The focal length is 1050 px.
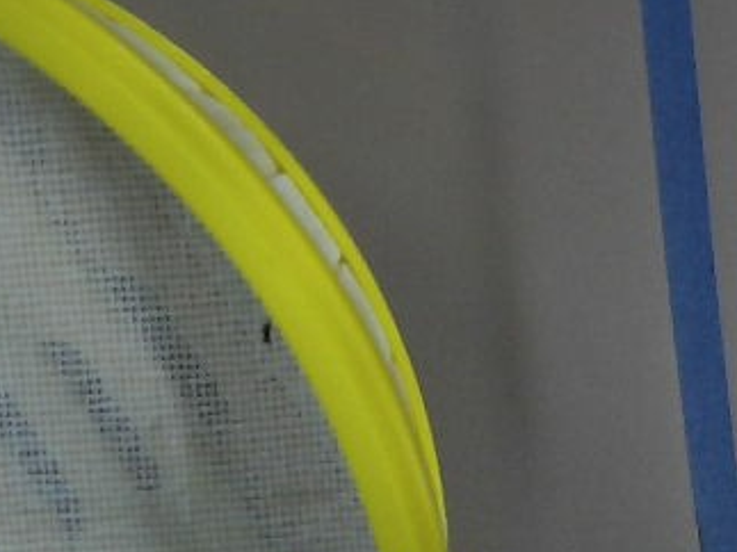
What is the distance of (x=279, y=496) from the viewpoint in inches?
6.89

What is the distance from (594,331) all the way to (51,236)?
0.368 feet

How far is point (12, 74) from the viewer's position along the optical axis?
162 mm

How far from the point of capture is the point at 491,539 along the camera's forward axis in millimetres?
226

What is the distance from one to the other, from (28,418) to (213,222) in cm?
8.2

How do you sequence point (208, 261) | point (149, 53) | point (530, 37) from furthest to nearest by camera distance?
point (530, 37), point (208, 261), point (149, 53)

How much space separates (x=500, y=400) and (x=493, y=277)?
1.03 inches

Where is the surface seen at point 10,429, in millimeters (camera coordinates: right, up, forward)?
(-62, -27, 182)

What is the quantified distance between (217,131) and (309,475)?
7.4 centimetres

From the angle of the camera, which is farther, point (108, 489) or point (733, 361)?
point (733, 361)

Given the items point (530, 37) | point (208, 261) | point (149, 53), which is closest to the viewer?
point (149, 53)

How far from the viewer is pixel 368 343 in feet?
0.402

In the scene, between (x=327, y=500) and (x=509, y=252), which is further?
(x=509, y=252)

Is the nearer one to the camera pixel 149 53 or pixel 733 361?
pixel 149 53

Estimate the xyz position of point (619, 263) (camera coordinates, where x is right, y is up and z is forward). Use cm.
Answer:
(5.2, 0.3, 21.9)

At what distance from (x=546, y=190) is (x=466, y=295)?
0.027 metres

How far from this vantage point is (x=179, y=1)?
0.215 metres

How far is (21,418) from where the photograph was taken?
0.181 metres

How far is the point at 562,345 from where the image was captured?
22.1 cm

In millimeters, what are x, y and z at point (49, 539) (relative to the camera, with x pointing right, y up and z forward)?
(-56, -46, 184)

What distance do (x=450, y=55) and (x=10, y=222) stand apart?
0.095 m

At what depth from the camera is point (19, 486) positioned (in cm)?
18.4

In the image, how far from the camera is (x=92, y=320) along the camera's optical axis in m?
0.174
